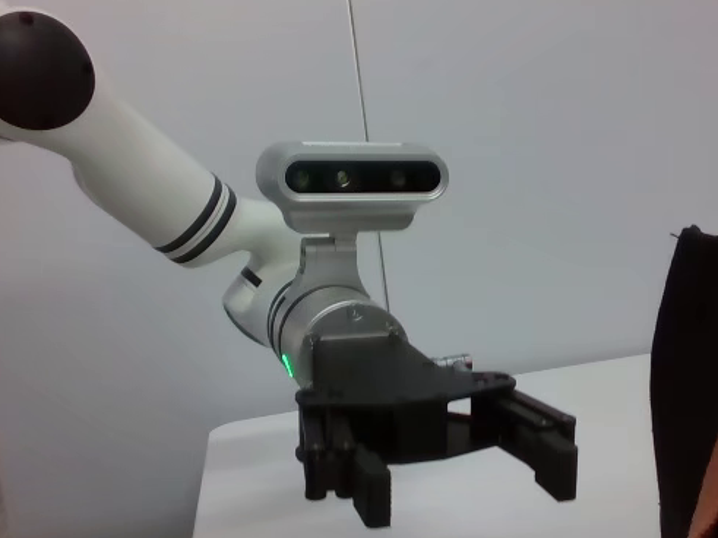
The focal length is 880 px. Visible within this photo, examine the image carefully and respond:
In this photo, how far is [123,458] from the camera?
2.866ft

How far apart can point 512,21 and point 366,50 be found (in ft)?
0.494

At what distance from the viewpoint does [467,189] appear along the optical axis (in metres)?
0.894

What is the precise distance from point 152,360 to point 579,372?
42.1 cm

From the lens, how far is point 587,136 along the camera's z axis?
2.966 ft

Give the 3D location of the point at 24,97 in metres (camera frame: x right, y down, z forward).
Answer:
(-0.172, -0.088, 0.468)

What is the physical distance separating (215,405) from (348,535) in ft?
1.108

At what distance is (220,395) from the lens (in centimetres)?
88.0

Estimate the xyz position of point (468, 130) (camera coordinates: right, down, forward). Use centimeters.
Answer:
(11.0, -13.9, 88.6)

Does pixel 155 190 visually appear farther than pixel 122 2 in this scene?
No

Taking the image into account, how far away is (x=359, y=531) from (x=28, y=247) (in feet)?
1.461

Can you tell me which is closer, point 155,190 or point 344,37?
point 155,190

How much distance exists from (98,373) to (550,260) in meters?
0.463

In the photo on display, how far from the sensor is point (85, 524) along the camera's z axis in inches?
34.48

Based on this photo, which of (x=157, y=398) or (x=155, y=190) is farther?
(x=157, y=398)

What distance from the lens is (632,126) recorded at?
0.909 meters

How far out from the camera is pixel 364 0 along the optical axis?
85.6cm

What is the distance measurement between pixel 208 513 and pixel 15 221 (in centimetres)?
35.9

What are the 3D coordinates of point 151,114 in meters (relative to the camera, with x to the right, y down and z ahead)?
(-0.194, -0.145, 0.843)

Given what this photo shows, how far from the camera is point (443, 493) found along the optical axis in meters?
0.619

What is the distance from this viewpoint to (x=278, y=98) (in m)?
0.857
